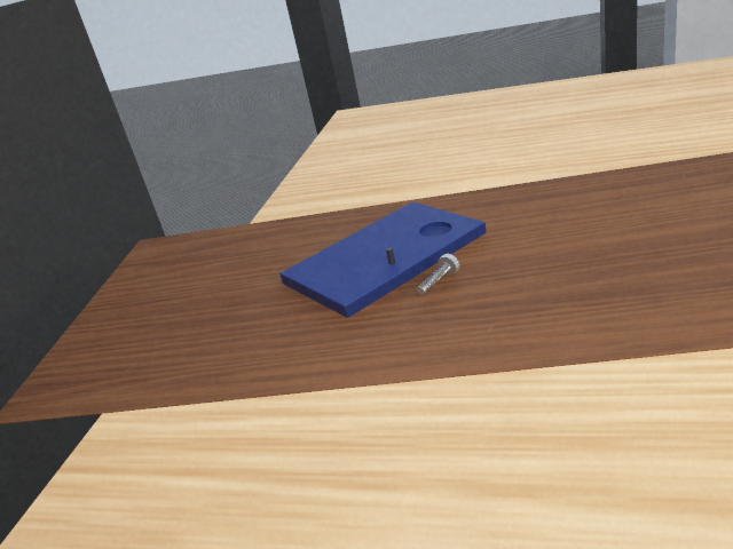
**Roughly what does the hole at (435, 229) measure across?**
2.4 cm

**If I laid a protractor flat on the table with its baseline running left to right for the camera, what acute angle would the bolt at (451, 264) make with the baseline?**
52 deg

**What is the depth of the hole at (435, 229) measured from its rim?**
0.3 cm

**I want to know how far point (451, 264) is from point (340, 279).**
7.5 cm

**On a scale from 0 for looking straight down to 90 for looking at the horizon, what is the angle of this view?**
61 deg

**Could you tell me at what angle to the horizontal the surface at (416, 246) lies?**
0 deg

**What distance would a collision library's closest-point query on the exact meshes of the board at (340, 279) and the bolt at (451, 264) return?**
1.0 cm

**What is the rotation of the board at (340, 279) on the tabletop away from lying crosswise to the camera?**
40 deg

